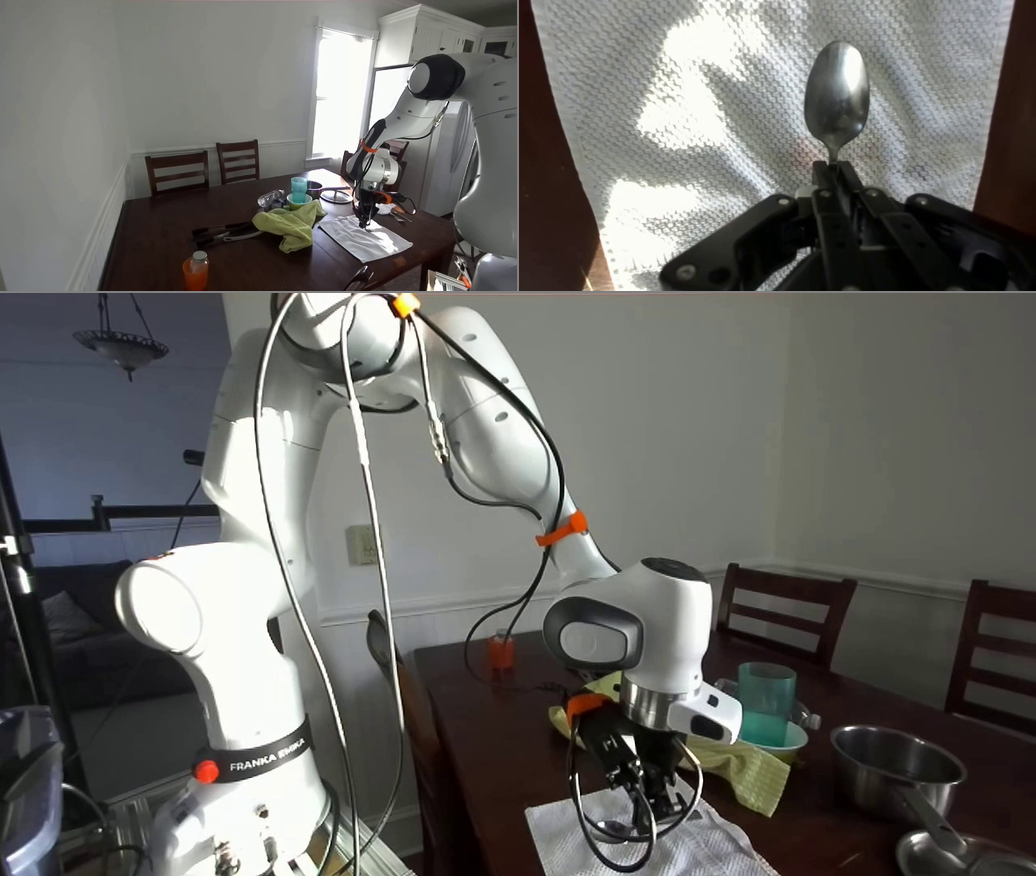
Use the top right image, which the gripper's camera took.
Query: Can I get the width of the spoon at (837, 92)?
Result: 3.4 centimeters
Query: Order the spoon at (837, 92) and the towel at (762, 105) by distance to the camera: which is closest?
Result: the spoon
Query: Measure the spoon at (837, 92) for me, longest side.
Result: 6.2 centimeters
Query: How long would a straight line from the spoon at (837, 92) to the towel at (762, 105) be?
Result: 6.1 centimeters
